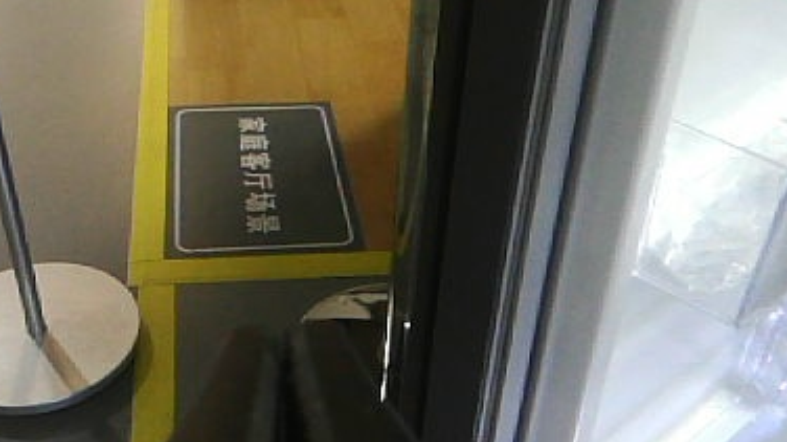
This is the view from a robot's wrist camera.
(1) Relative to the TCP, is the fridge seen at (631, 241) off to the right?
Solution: yes
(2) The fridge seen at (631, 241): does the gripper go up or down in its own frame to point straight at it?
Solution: down
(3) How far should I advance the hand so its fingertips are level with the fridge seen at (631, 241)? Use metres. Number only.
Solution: 0.307
